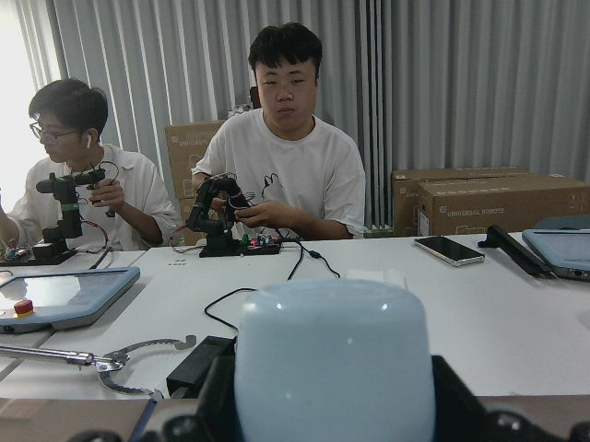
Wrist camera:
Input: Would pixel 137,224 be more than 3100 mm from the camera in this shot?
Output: no
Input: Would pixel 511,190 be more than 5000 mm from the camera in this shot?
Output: no
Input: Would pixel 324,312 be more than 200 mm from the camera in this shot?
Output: no
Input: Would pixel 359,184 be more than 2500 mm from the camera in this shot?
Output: no
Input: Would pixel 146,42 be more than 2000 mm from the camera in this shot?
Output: yes
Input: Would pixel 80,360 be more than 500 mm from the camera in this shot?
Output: yes
